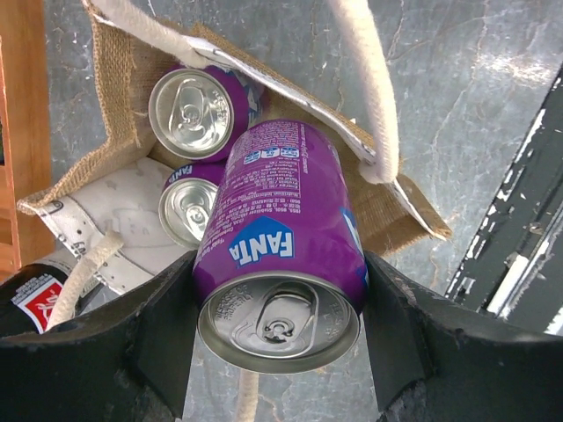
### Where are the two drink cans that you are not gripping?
inside the bag

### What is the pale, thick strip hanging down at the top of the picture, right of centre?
a rope handle

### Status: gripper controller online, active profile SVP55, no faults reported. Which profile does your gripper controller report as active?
SVP55

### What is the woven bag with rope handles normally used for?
carrying things

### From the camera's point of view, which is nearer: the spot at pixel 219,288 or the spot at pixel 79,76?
The spot at pixel 219,288

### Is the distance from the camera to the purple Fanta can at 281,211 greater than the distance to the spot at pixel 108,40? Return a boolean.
False

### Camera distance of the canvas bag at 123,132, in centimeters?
21.5cm

